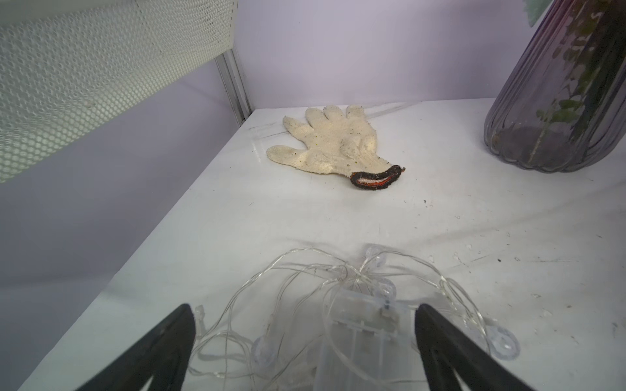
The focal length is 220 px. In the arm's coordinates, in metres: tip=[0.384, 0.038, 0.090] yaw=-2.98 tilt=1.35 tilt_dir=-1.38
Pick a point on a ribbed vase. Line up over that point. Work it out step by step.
Ribbed vase: pixel (558, 101)
Going straight down, the gripper lands at: (326, 368)
Offset right in the image ≈ 0.221 m
Offset up in the image ≈ 0.151 m
Image right, in the arm's axes = (cos(yaw), sin(yaw)) = (cos(-2.98), sin(-2.98)) = (-0.987, -0.161)
Image up, in the arm's axes = (-sin(yaw), cos(yaw)) = (0.161, -0.987)
Move = offset right · image right + offset up · image up = 0.221 · (-0.987, -0.161) + 0.151 · (0.161, -0.987) = (-0.194, -0.185) m
New position = tip + move = (0.384, 0.038) + (-0.194, -0.185) = (0.190, -0.147) m
Distance to move = √((-0.194)² + (-0.185)²) = 0.268 m
Lined up before moving (within 0.02 m)? 0.268 ≥ 0.02, so no
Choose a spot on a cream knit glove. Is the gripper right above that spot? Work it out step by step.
Cream knit glove: pixel (335, 141)
Going straight down, the gripper lands at: (326, 368)
Offset right in the image ≈ 0.033 m
Offset up in the image ≈ 0.244 m
Image right, in the arm's axes = (cos(yaw), sin(yaw)) = (cos(-2.98), sin(-2.98)) = (-0.987, -0.161)
Image up, in the arm's axes = (-sin(yaw), cos(yaw)) = (0.161, -0.987)
Move = offset right · image right + offset up · image up = 0.033 · (-0.987, -0.161) + 0.244 · (0.161, -0.987) = (0.007, -0.246) m
New position = tip + move = (0.384, 0.038) + (0.007, -0.246) = (0.391, -0.208) m
Distance to move = √(0.007² + (-0.246)²) = 0.246 m
Lined up (within 0.02 m)? 0.246 ≥ 0.02, so no
